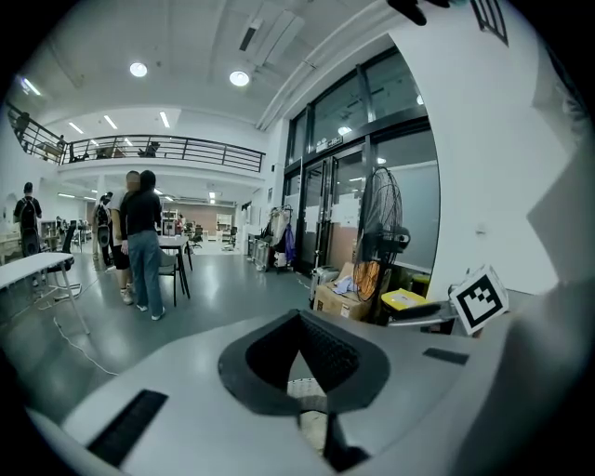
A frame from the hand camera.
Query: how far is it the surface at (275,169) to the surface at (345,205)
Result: approximately 2.64 m
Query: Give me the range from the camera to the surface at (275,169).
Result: approximately 3.86 m
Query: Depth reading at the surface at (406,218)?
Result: approximately 1.43 m
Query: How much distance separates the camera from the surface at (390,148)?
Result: approximately 1.58 m
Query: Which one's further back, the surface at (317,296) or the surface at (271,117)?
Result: the surface at (271,117)
